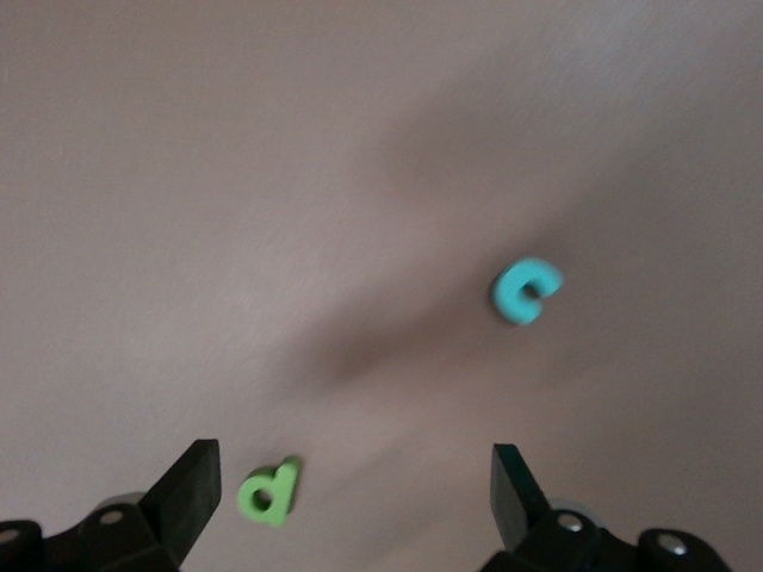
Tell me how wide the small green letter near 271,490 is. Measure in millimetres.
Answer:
I'd put it at 24 mm.
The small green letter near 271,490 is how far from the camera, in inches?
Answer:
8.4 in or so.
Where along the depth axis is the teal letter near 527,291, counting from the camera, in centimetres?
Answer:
It's 19.9 cm away.
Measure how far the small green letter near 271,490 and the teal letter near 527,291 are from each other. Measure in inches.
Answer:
Estimated: 5.8 in.
